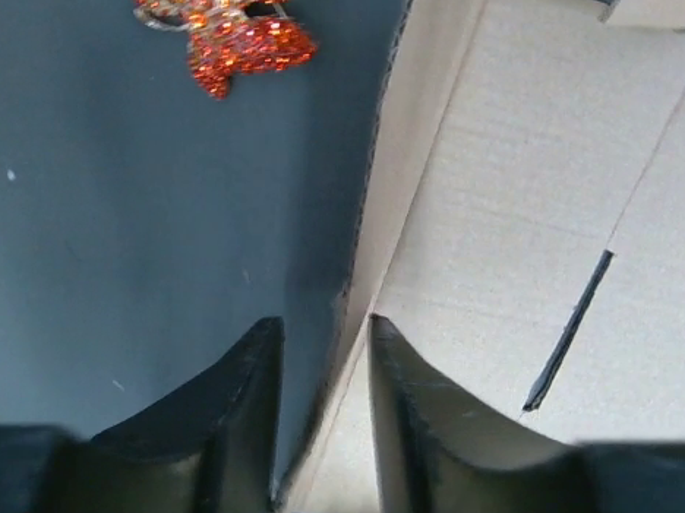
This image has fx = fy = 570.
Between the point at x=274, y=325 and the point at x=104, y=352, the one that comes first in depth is the point at x=274, y=325.
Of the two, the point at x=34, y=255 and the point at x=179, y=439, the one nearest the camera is the point at x=179, y=439.
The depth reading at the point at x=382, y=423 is 10.3 cm.
